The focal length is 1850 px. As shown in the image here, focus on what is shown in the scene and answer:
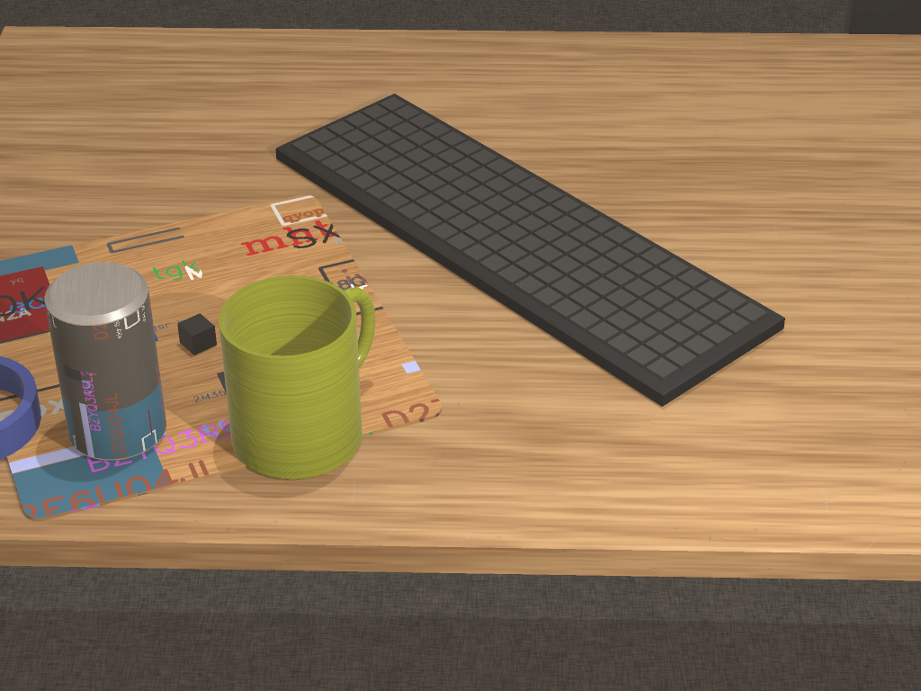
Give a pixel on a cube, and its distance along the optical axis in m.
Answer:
[197,334], 1.321 m

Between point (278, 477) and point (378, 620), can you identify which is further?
point (378, 620)

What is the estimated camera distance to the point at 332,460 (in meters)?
1.228

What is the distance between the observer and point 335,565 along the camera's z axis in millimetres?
1196

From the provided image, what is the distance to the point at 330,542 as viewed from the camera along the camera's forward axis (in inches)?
46.64

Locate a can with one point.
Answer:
(106,360)

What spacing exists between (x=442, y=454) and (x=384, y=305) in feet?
0.568

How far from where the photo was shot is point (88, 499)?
3.977 feet

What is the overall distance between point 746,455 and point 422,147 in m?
0.427

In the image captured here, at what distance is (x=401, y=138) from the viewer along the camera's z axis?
153.9 cm

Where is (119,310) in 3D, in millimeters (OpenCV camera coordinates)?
(-216, -22, 1171)

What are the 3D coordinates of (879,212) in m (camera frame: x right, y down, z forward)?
(0.333, -0.105, 1.474)

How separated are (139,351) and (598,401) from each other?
320mm

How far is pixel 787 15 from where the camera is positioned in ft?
12.141

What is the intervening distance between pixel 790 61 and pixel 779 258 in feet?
1.010

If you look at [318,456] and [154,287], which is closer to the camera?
[318,456]

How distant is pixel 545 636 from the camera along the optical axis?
2392mm

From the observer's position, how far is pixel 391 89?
162.9cm

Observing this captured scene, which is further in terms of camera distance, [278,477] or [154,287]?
[154,287]
